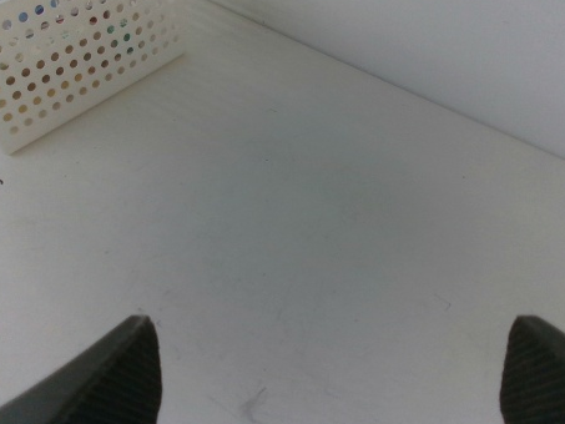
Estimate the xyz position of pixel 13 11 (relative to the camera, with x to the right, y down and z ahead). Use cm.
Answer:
(-21.6, -16.1, 46.2)

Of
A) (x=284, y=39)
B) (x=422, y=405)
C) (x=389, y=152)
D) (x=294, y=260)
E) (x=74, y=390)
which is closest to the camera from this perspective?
(x=74, y=390)

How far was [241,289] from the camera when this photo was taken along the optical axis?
453mm

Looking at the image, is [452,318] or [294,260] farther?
[294,260]

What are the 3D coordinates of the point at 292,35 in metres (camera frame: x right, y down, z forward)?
(0.012, -0.215, 0.685)

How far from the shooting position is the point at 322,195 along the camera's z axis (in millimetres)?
521

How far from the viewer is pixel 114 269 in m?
0.47

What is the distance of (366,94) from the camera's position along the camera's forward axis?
0.62 m

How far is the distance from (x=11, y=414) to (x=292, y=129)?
20.29 inches

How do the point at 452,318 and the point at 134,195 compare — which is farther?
the point at 134,195

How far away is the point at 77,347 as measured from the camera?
42.3cm

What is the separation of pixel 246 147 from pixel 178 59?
16.8 cm

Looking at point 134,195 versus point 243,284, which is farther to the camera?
point 134,195

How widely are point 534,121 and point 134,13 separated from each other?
0.41 metres

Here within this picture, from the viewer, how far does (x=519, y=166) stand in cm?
54.3

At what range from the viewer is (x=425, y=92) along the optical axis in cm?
60.2

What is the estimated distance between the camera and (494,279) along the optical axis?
45.8cm

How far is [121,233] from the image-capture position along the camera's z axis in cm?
49.1

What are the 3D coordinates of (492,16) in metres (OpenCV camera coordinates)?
(0.186, -0.173, 0.496)

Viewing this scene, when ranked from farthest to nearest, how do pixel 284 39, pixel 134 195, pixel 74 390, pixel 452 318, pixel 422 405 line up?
pixel 284 39 → pixel 134 195 → pixel 452 318 → pixel 422 405 → pixel 74 390

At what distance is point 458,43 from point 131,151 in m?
0.33

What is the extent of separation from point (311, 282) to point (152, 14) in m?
0.33
